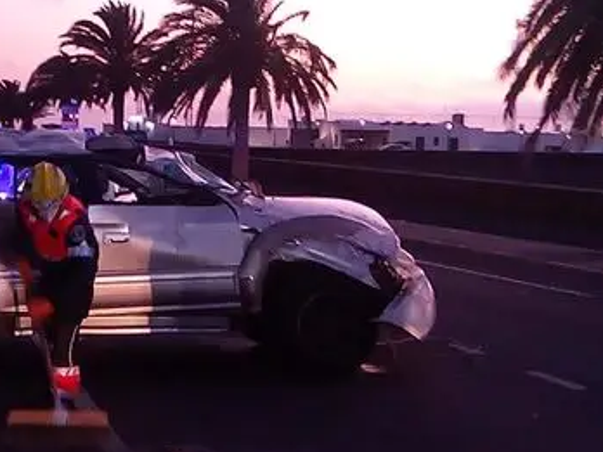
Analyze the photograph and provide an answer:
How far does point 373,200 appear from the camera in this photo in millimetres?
37459

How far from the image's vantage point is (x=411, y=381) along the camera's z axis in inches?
466

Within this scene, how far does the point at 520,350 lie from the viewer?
1372 centimetres

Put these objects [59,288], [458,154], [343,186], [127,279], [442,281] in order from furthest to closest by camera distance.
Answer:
[458,154], [343,186], [442,281], [127,279], [59,288]

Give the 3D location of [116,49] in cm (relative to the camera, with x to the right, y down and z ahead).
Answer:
(-612, -588, 5203)

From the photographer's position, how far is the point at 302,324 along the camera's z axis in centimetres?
1162

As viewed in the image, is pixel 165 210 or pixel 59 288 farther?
pixel 165 210

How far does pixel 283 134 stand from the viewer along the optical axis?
7381cm

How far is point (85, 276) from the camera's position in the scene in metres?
9.71

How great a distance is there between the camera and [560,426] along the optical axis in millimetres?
10141

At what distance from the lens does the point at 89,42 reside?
52.0 metres

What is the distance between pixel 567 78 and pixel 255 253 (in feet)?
43.2

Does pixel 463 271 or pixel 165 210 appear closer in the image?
pixel 165 210

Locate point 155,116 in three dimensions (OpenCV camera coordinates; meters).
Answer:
(-4.40, -3.29, 47.22)

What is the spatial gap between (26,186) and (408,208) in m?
26.0

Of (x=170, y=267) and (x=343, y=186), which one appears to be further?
(x=343, y=186)

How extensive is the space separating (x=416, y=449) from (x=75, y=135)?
5.50m

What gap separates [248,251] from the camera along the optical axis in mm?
11685

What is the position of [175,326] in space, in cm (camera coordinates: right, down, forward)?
(-93, 75, 1164)

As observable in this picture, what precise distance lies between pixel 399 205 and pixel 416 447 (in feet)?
87.8

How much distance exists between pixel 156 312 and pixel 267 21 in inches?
1173

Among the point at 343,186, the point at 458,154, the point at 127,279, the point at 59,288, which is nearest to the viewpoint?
the point at 59,288

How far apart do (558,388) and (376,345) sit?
148 centimetres
